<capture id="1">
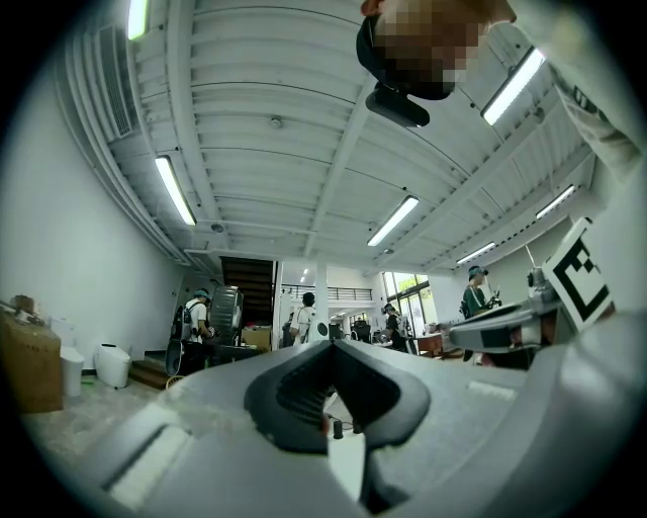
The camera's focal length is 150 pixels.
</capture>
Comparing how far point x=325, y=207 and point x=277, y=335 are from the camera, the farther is point x=277, y=335.
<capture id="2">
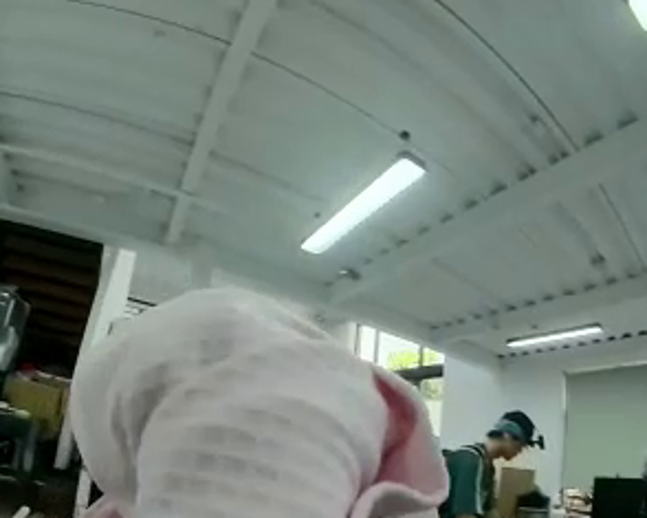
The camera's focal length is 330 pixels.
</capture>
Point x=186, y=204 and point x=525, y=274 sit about 3.14 m from each other.
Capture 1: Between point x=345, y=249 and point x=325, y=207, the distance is 1.49 m.
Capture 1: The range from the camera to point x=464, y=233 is 2.81 m.
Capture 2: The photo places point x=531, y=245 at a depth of 2.78 m.
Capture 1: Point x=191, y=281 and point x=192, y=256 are 1.12 m apart.
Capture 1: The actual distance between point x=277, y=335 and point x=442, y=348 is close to 4.20 m.
